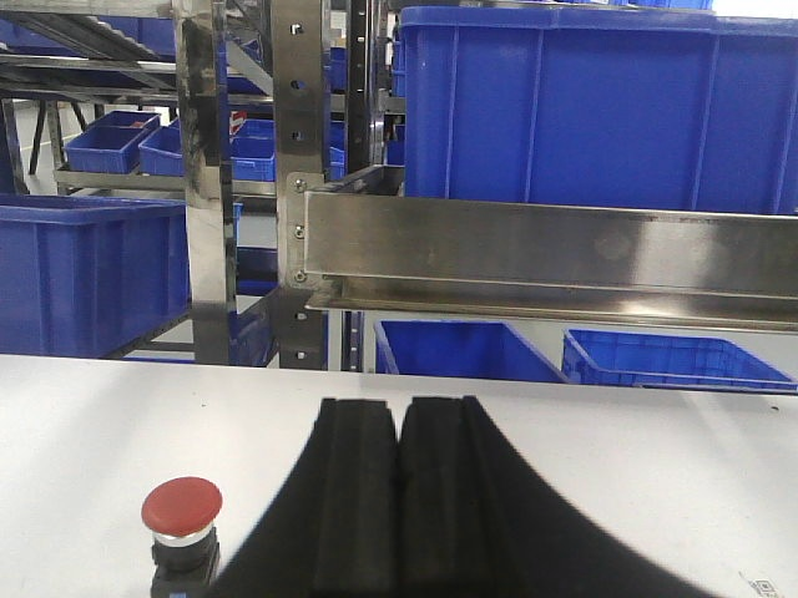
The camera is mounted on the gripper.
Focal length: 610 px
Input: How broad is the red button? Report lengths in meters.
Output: 0.038 m
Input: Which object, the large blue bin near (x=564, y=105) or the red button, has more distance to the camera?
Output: The large blue bin
